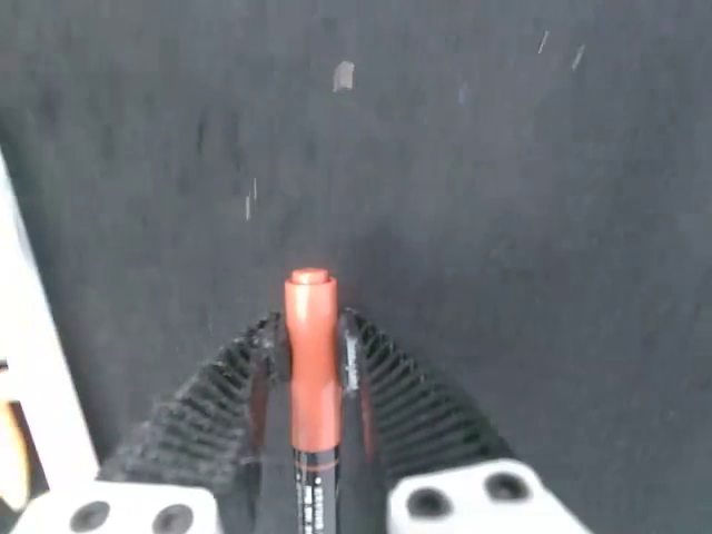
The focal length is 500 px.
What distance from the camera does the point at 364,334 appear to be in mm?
122

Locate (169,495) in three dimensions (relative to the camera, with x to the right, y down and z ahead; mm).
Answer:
(-27, 35, 75)

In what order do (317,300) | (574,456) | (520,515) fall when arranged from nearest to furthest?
(520,515), (317,300), (574,456)

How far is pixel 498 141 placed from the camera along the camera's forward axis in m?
0.146

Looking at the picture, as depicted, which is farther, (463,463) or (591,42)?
(591,42)

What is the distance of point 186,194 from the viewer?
0.455ft

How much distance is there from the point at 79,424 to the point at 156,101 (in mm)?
91

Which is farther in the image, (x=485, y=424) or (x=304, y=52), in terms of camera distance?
(x=304, y=52)

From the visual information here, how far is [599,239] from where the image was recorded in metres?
0.154

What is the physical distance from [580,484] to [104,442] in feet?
0.499

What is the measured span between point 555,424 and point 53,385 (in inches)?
5.91

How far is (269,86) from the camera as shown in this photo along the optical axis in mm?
136

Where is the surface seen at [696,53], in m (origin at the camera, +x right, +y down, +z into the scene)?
(0.102, -0.060, 0.147)

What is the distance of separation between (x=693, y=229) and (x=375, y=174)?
101 mm

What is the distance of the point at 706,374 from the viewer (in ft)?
0.547

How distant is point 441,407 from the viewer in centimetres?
9.6

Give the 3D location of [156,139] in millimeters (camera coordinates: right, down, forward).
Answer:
(-52, -32, 135)

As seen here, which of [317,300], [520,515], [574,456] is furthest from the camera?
[574,456]

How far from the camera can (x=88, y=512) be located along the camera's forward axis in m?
0.074

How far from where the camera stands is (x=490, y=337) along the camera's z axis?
156mm

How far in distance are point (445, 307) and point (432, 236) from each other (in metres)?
0.022

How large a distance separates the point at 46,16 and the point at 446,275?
12.7 centimetres

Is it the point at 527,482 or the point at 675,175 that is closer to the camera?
the point at 527,482
